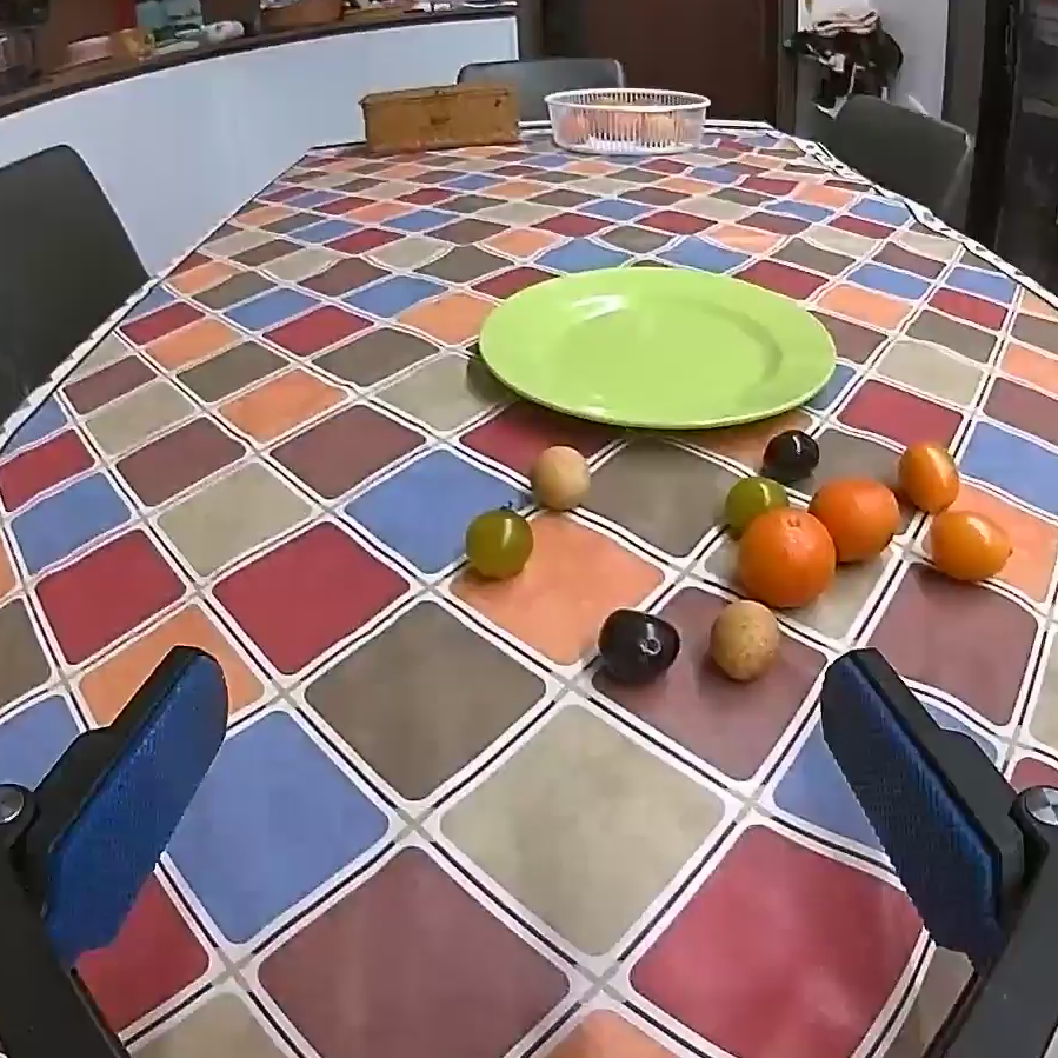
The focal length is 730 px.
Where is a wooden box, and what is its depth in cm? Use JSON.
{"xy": [439, 117], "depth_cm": 107.9}
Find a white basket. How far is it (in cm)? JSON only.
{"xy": [627, 120], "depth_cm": 98.7}
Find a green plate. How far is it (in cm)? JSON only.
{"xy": [657, 346], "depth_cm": 45.6}
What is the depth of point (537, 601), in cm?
28.6
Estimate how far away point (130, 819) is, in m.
0.073
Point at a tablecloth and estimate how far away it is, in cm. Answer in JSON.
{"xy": [416, 826], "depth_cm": 20.5}
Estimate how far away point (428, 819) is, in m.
0.207
